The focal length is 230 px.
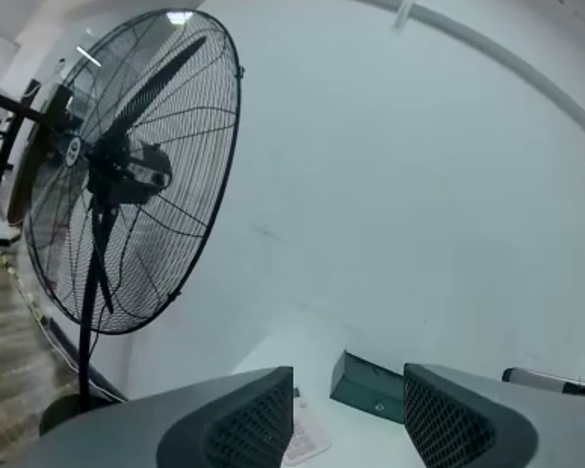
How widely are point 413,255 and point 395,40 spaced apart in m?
0.91

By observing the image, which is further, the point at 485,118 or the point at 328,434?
the point at 485,118

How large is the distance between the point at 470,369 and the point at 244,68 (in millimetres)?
1469

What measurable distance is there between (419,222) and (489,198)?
28.8 centimetres

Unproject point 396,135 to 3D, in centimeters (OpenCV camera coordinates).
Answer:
(34.3, -35.2, 70.1)

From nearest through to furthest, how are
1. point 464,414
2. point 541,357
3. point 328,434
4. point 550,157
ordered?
1. point 464,414
2. point 328,434
3. point 541,357
4. point 550,157

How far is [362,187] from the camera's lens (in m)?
0.71

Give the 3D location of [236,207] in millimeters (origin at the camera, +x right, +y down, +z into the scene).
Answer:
(-193, -91, 804)

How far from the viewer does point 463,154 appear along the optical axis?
0.64 metres

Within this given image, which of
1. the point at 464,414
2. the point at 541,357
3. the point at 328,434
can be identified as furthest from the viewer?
the point at 541,357

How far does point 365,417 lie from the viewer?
1.511 ft

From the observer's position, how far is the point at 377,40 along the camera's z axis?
762 mm

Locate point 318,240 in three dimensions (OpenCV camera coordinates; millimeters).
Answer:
(80, 21, 725)

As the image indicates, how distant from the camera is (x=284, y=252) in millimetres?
747

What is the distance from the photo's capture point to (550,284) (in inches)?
19.49

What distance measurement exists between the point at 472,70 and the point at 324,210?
2.894 feet

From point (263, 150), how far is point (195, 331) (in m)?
0.69

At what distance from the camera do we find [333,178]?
73.6 centimetres

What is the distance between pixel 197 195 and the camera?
850mm

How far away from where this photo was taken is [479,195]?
0.61 meters

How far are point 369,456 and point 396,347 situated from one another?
1.184 ft

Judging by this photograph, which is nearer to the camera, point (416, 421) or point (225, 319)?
point (416, 421)

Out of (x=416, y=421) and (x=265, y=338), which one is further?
(x=265, y=338)
